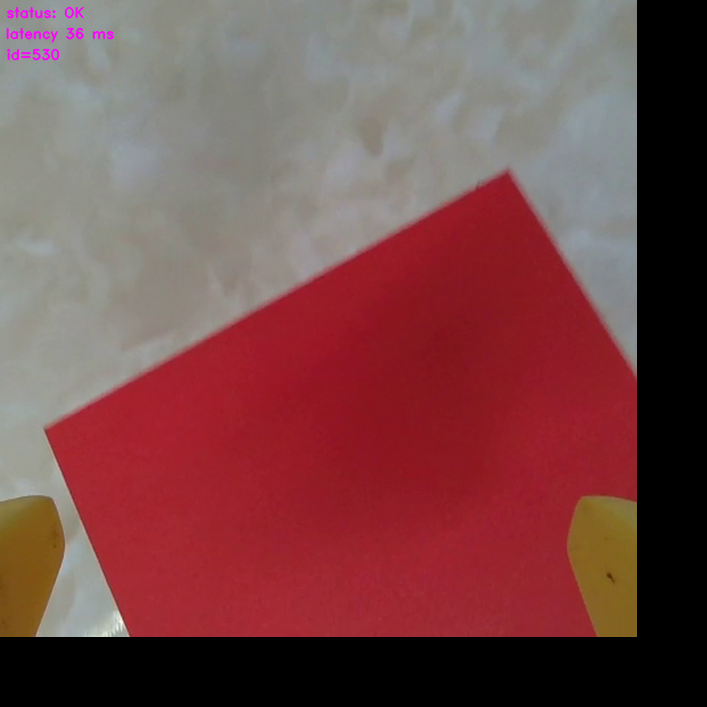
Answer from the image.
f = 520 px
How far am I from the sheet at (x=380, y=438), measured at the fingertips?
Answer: 82 millimeters.
